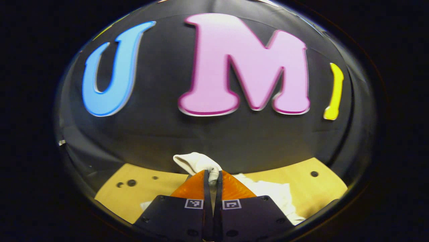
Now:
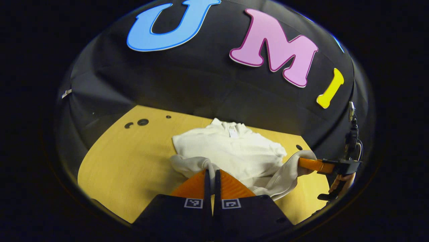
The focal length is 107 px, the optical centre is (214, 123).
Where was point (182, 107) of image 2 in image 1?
[165, 168]
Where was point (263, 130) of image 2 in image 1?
[267, 172]
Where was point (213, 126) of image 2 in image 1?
hidden
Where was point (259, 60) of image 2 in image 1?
[229, 100]
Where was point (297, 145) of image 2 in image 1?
[311, 172]
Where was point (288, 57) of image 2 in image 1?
[274, 76]
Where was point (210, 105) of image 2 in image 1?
hidden
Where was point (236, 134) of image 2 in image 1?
hidden
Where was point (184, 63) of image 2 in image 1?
[140, 127]
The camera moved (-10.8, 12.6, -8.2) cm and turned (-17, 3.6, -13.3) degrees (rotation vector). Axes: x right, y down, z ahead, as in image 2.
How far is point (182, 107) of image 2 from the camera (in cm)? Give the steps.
In image 1: (165, 168)
Lens distortion: too large to triangulate
Estimated depth ~ 47.9 cm
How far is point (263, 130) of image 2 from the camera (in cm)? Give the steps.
In image 1: (267, 172)
Lens distortion: too large to triangulate
Estimated depth ~ 54.3 cm
